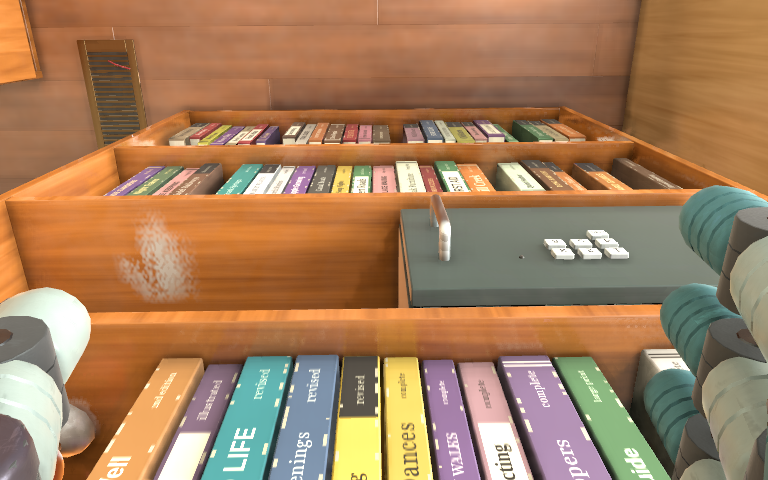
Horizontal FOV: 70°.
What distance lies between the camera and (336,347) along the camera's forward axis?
0.431 metres

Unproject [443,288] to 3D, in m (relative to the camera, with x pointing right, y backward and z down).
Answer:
(0.055, -0.506, 0.045)

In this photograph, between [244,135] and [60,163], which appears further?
[60,163]

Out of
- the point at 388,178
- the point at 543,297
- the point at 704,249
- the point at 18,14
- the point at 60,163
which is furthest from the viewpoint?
the point at 60,163

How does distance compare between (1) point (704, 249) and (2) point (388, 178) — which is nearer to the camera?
(1) point (704, 249)

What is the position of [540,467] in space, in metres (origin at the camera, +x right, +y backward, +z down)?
(0.093, -0.326, 0.135)

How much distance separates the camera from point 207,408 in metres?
0.383

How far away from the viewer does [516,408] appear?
1.242ft

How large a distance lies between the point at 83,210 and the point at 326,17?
0.857m

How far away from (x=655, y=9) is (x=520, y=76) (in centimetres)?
33.4

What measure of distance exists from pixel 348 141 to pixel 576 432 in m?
0.982

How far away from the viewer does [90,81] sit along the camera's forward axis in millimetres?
1403

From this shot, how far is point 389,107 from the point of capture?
1444mm

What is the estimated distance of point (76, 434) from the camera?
44.2 centimetres

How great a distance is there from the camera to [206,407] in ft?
1.260

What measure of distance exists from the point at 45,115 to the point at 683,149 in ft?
5.094

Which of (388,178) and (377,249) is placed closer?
(377,249)

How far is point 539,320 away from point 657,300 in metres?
0.161

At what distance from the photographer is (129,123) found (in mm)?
1446

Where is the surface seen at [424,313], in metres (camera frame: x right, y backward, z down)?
(0.032, -0.429, 0.057)

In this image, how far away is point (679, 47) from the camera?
1.191 meters

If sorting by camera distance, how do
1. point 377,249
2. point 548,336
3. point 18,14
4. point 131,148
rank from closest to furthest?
1. point 548,336
2. point 377,249
3. point 131,148
4. point 18,14

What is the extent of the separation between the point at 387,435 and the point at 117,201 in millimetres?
534
